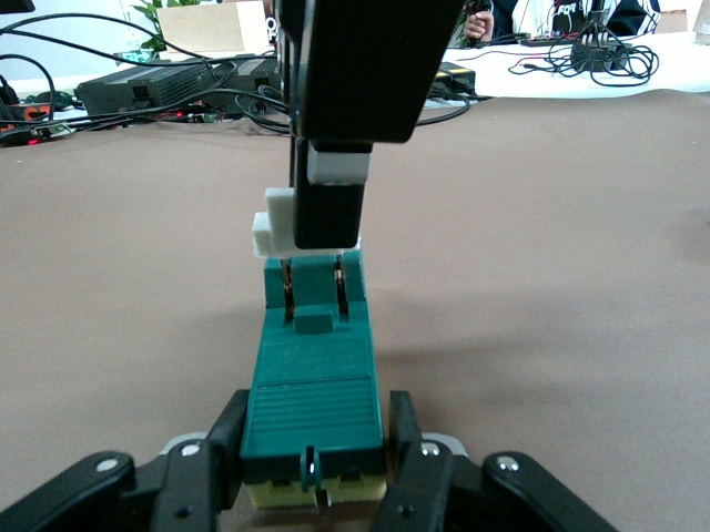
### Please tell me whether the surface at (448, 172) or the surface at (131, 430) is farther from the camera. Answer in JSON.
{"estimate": "surface at (448, 172)"}

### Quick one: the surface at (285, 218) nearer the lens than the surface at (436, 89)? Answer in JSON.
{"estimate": true}

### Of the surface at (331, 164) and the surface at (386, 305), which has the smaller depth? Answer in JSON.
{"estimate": "surface at (331, 164)"}

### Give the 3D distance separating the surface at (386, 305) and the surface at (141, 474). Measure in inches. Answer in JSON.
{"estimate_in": 5.5}

